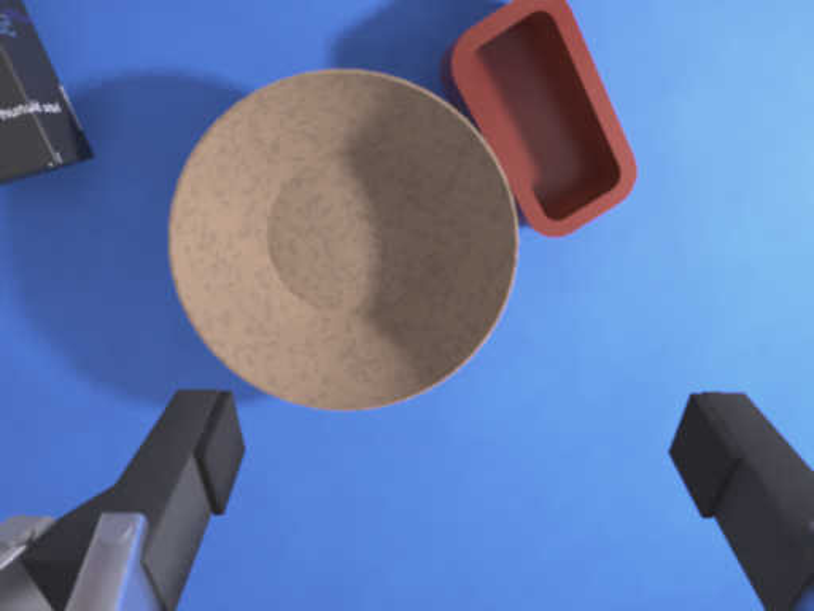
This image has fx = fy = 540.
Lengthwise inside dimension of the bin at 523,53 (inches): 3.4
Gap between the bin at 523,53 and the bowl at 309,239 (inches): 0.3
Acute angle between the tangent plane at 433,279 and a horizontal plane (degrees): 44
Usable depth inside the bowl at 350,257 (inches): 1.6
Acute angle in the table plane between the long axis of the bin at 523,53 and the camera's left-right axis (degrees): 59
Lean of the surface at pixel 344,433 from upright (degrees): 90
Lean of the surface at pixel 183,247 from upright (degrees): 32
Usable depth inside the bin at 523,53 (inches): 0.9
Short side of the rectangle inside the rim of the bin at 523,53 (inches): 1.6
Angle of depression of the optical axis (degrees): 70
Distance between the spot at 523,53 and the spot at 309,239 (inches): 5.4
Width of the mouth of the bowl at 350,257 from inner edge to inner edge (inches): 6.0
